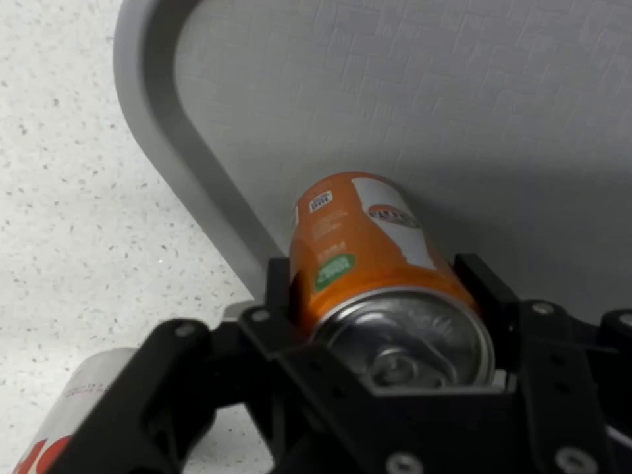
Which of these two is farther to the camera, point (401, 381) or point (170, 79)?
point (170, 79)

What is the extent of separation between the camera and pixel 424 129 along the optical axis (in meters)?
0.21

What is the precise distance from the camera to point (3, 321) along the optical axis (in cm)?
24.1

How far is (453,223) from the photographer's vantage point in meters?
0.23

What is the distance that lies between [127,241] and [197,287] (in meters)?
0.04

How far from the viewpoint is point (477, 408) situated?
0.09 metres

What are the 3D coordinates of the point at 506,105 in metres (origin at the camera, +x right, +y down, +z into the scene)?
(0.081, -0.056, 0.211)

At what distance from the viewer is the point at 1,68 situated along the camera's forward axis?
193 mm

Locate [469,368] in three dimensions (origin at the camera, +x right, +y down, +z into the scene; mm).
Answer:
(42, 36, 136)

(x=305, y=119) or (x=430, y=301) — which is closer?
(x=430, y=301)

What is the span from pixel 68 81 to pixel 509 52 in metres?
0.18

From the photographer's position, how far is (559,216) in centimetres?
23.3

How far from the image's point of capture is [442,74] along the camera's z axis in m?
0.20

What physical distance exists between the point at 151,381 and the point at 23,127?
163mm

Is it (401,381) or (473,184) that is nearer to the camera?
(401,381)

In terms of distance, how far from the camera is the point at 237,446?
11.15 inches

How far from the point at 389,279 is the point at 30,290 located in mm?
195

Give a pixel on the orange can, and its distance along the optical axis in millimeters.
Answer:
(379, 276), 131 millimeters
